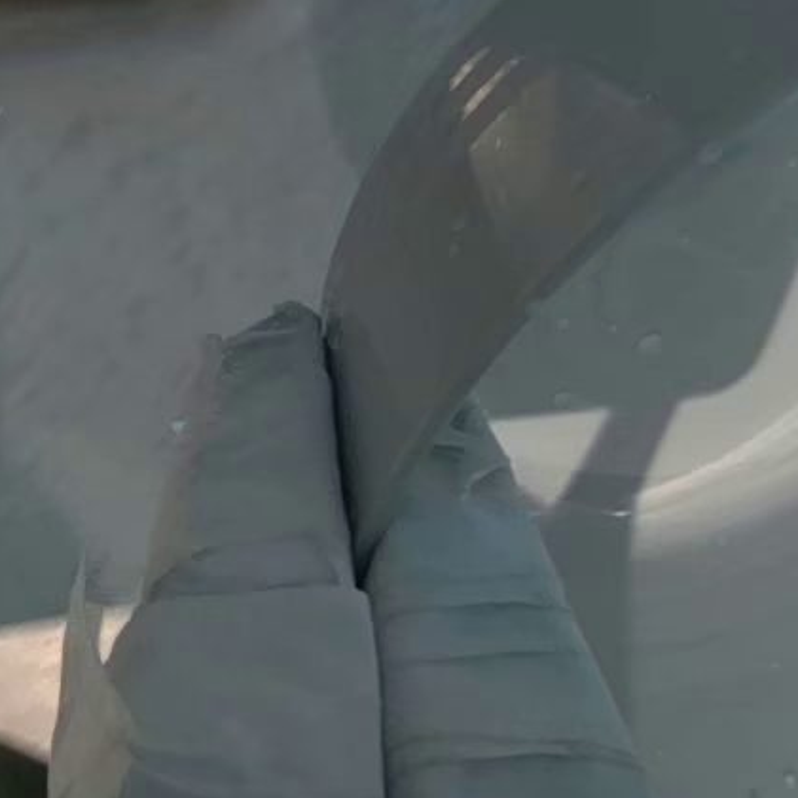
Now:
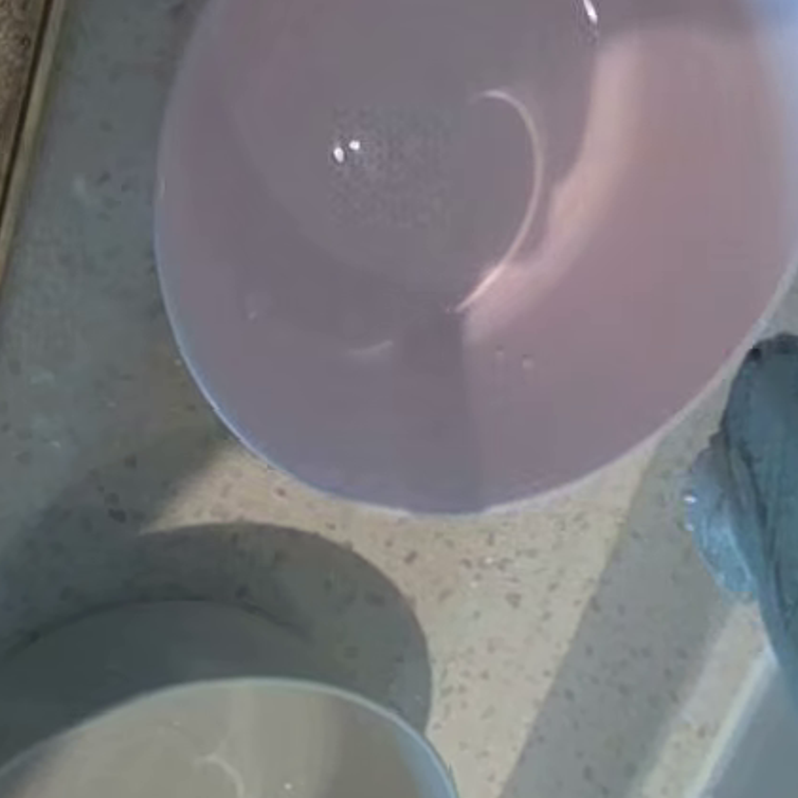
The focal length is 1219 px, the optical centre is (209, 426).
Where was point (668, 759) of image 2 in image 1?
out of view
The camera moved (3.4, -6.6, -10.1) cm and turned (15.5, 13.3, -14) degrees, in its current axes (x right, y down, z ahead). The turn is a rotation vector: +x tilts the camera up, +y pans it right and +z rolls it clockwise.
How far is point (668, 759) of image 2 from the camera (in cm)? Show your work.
In image 1: out of view, so can't triangulate
Depth by eye ≈ 30.4 cm
